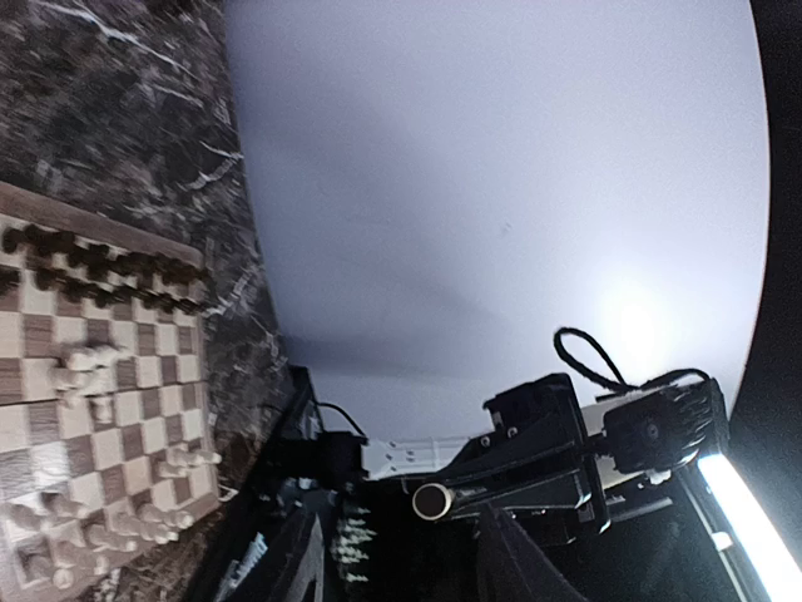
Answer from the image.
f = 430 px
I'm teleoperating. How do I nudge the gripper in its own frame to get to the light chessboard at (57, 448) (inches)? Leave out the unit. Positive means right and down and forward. (-9.1, 3.7, 3.9)
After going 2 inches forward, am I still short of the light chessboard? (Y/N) Y.
